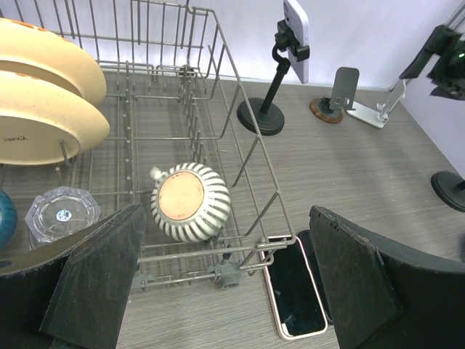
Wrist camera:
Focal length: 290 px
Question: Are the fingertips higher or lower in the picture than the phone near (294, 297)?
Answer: Higher

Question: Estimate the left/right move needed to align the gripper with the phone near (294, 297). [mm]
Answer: 94 mm right

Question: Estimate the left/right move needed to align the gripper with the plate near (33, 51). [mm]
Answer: 221 mm left

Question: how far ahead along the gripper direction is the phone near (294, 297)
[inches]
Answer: Approximately 1.9 in

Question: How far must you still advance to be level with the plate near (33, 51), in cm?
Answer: Approximately 23.3 cm

